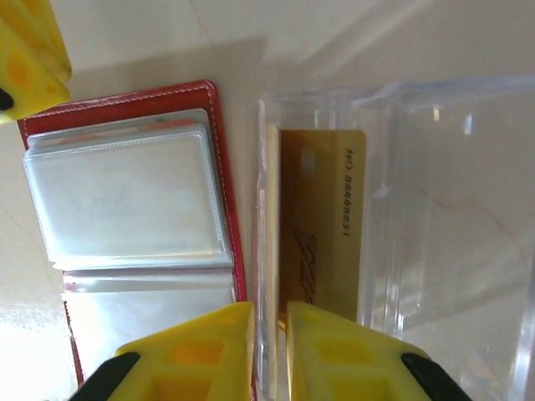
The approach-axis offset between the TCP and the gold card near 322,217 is two centimetres.
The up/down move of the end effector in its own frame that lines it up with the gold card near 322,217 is two centimetres up.
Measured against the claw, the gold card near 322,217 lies right.
